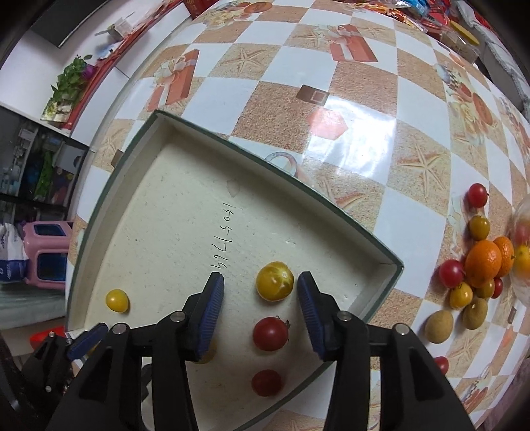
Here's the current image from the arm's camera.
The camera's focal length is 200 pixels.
The checkered tablecloth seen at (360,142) or the small red cherry tomato seen at (270,334): which one is nearer the camera?
the small red cherry tomato
Before I do anything, I need to know how wide the round yellow tomato seen at (275,281) is.
2.3 centimeters
Find the distance between the shallow white foam tray and the camera.
15.3 centimeters
